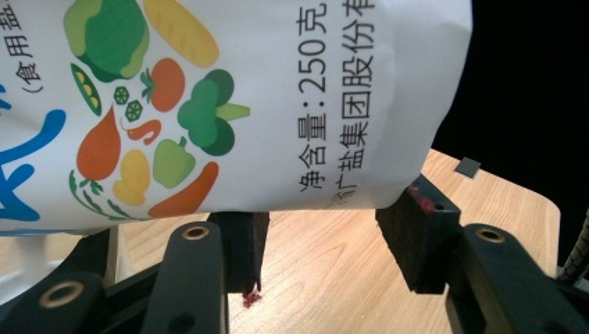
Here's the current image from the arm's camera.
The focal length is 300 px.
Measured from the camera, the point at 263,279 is 19.3 centimeters away.
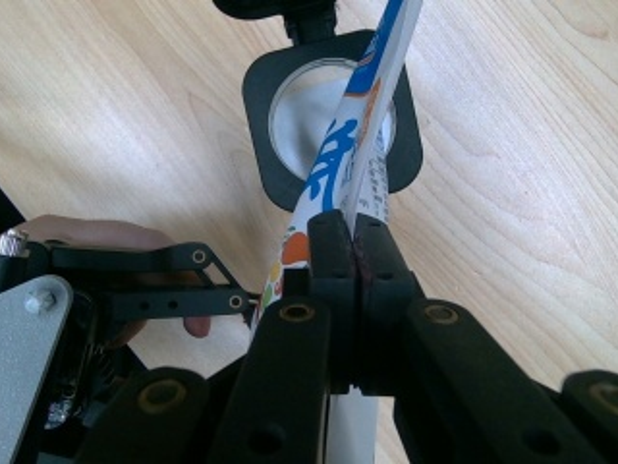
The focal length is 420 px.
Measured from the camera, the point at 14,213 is 29.3 centimeters away.
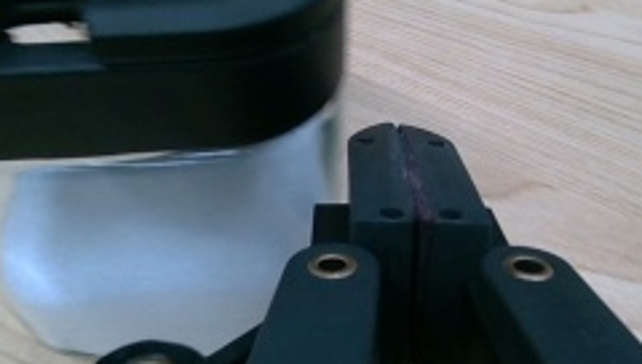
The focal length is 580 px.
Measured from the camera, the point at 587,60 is 19.4 centimeters away.
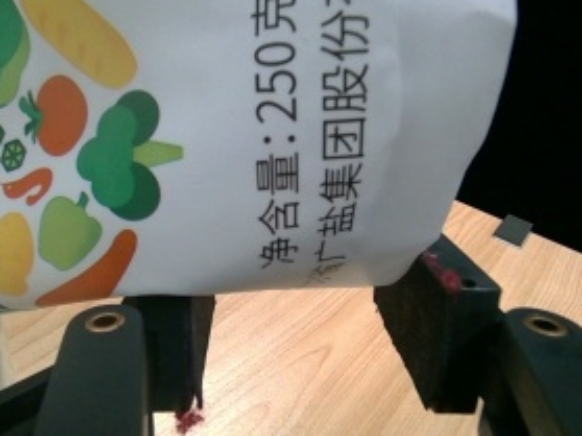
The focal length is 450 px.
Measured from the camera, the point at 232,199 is 6.1 centimeters away.
